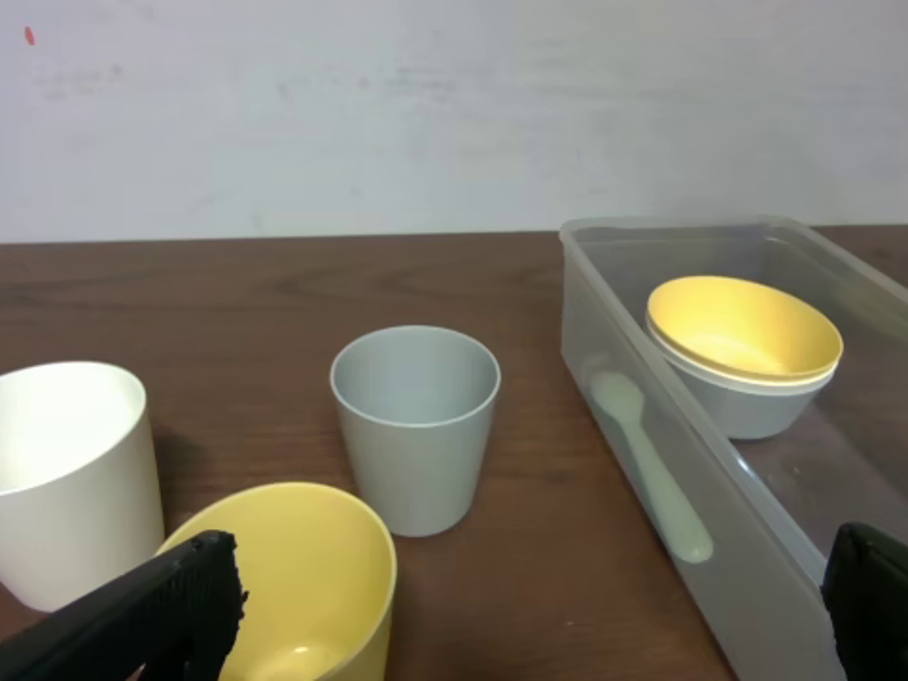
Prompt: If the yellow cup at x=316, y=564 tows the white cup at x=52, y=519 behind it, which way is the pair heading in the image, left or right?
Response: Right.

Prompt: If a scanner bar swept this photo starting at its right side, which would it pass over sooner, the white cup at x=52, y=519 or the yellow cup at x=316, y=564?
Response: The yellow cup.

